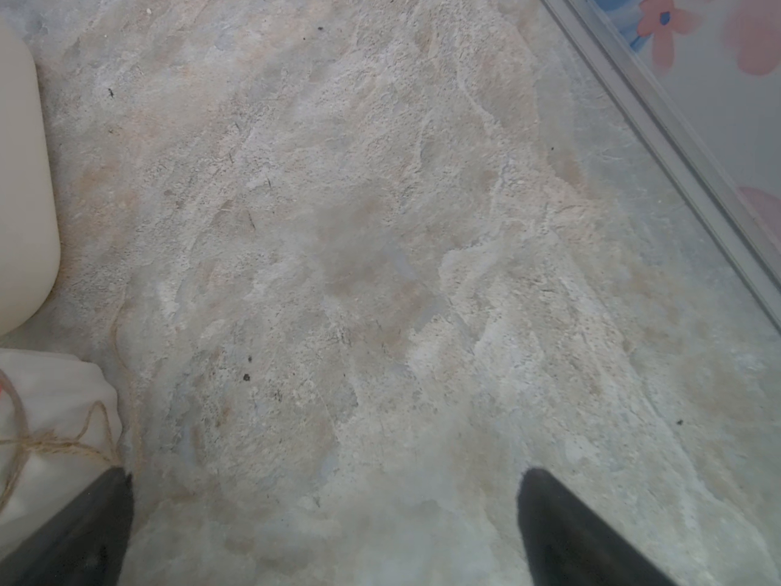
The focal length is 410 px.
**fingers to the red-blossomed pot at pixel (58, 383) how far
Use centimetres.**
About 20.5 centimetres straight-line.

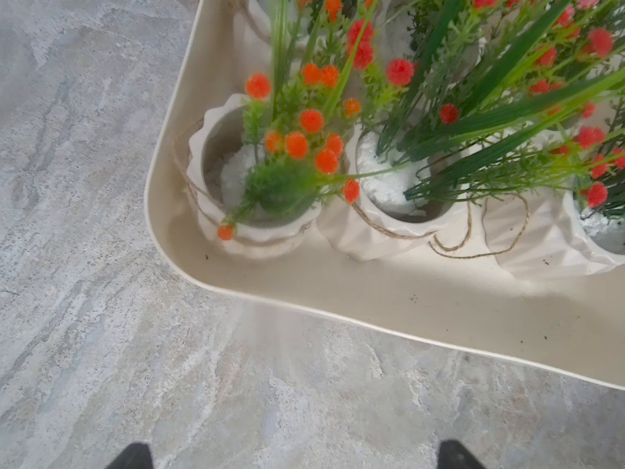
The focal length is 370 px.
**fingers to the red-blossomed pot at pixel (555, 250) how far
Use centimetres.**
About 26.3 centimetres straight-line.

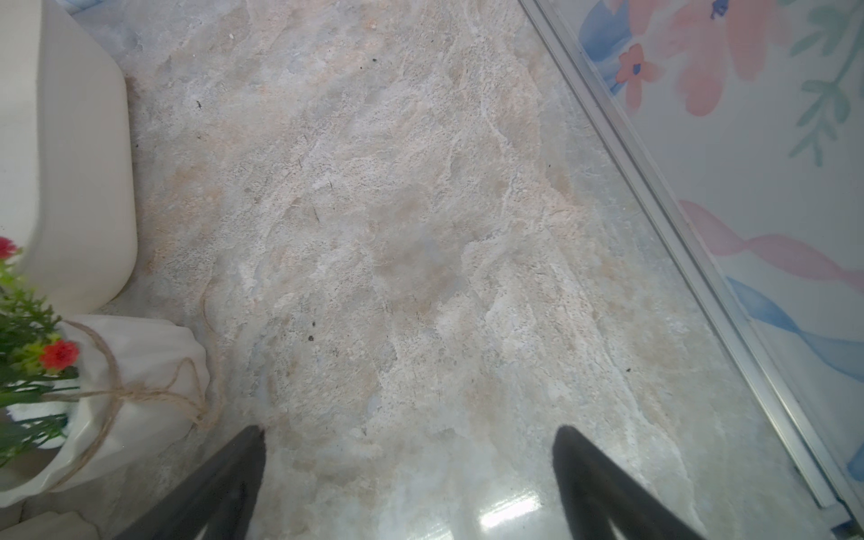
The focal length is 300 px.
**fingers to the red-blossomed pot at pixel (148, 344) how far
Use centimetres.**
About 21.3 centimetres straight-line.

